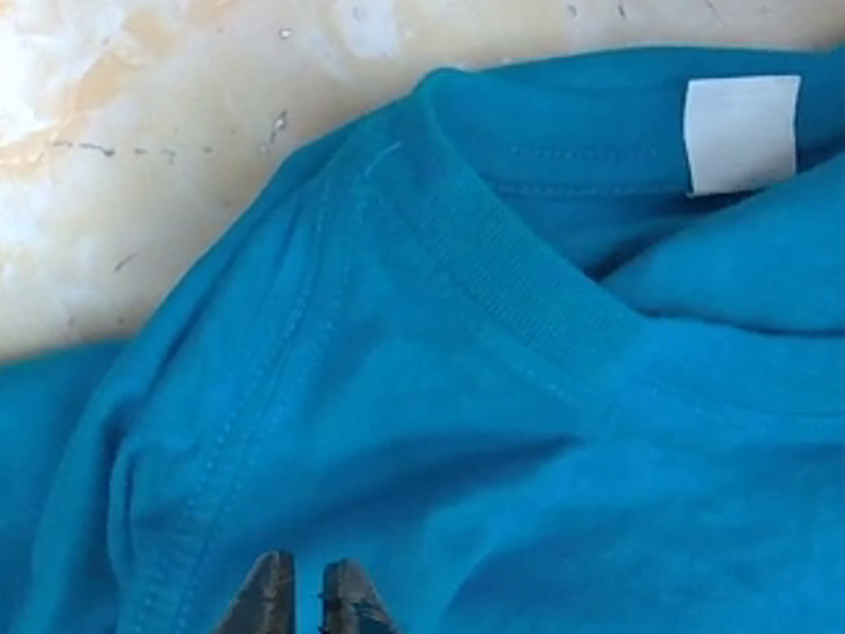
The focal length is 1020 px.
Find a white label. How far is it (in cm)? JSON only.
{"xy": [741, 116], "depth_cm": 21.6}
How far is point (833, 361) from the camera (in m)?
0.215
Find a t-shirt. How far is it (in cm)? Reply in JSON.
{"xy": [705, 447], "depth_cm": 22.1}
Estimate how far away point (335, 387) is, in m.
0.198
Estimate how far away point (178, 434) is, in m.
0.200
